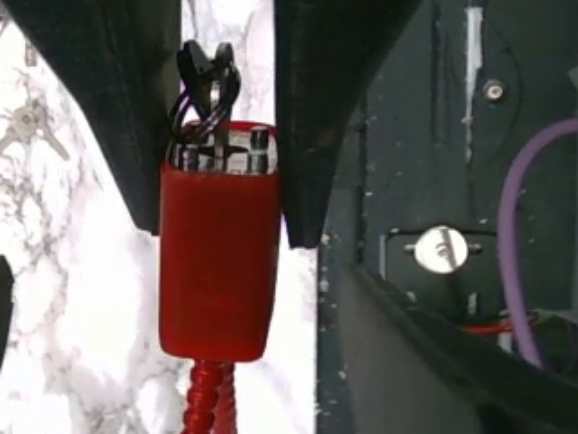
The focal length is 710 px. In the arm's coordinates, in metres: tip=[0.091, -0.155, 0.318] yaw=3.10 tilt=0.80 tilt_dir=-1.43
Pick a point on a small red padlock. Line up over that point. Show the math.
Small red padlock: at (220, 191)
Going straight down, the gripper lands at: (286, 179)
Gap right in the picture: about 0.017 m, ignoring height (the point only appears left of the landing spot because of the viewpoint)
Gap up in the picture: about 0.025 m
Picture right, in the arm's axes = (cos(yaw), sin(yaw)) = (cos(3.10), sin(3.10)) = (-0.999, 0.042)
Picture up, in the arm's axes = (-sin(yaw), cos(yaw)) = (-0.042, -0.999)
Move = gap right * picture right + gap up * picture up = 0.017 * (-0.999, 0.042) + 0.025 * (-0.042, -0.999) = (-0.018, -0.024) m
Target = tip + move = (0.091, -0.155) + (-0.018, -0.024) = (0.073, -0.179) m
Distance to move = sqrt((-0.018)^2 + (-0.024)^2) = 0.030 m
Lined up before moving (within 0.02 m)? 0.030 >= 0.02, so no
